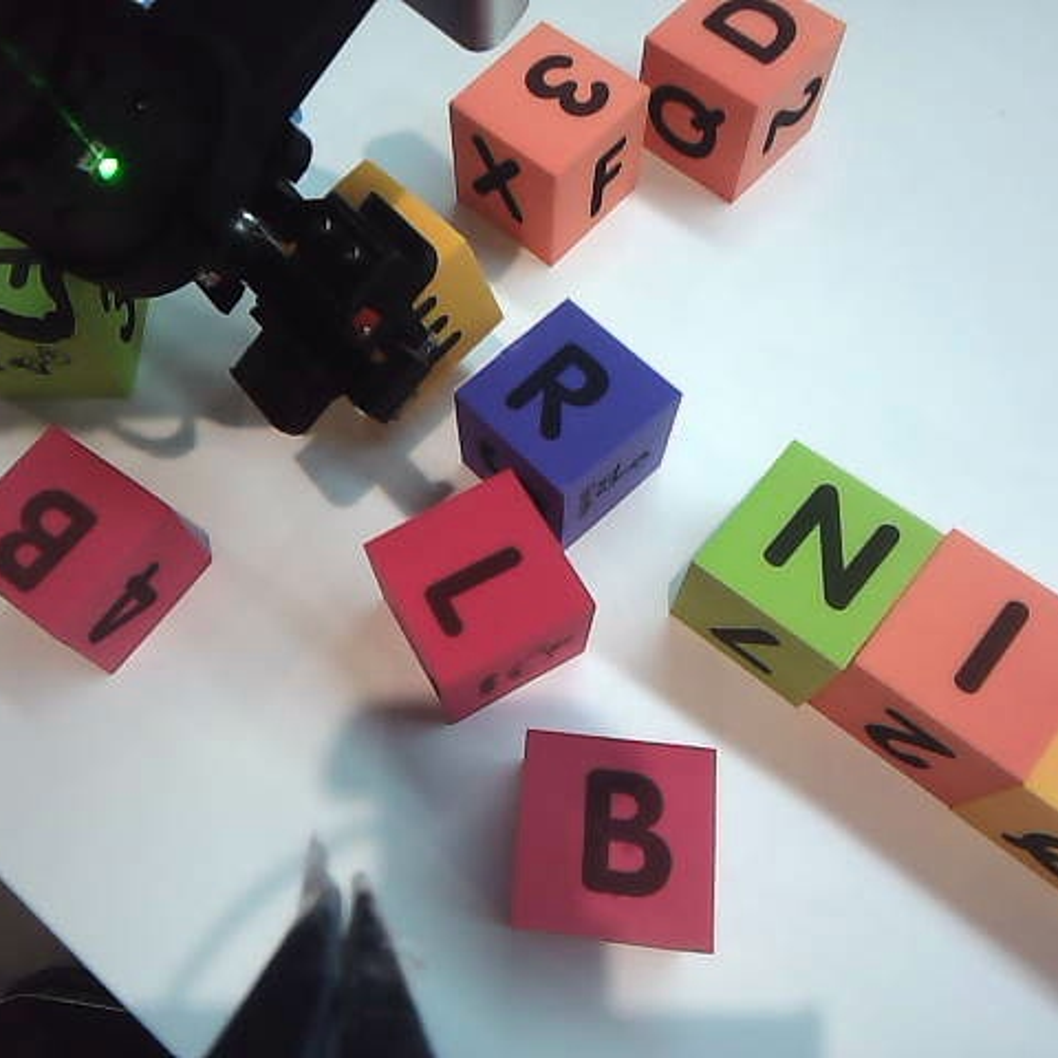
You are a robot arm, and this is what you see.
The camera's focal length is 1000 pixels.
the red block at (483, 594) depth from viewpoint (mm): 289
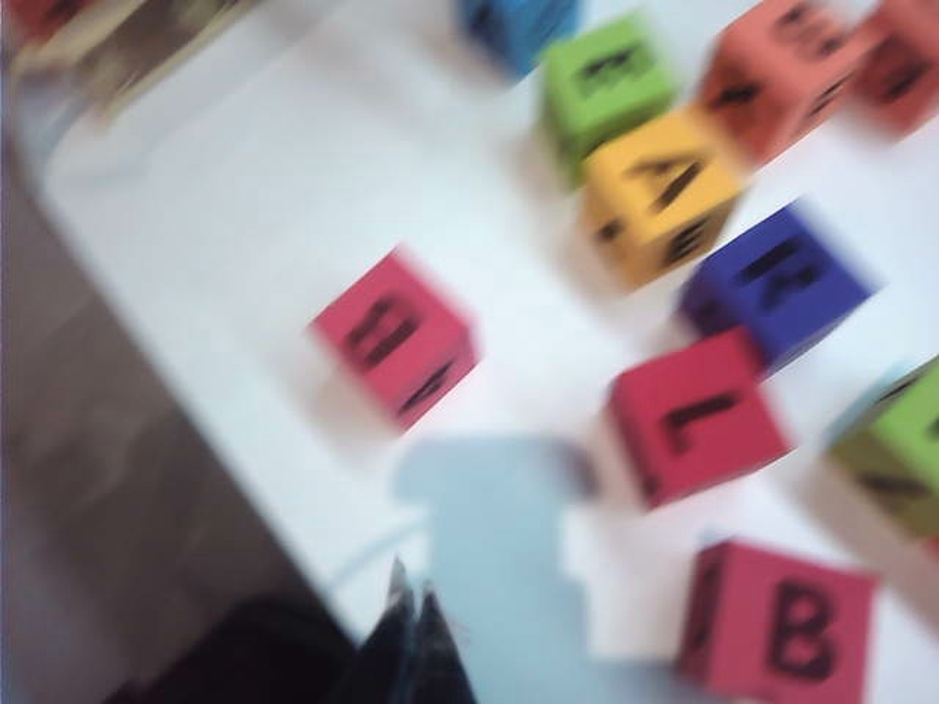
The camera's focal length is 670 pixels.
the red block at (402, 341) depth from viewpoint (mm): 276
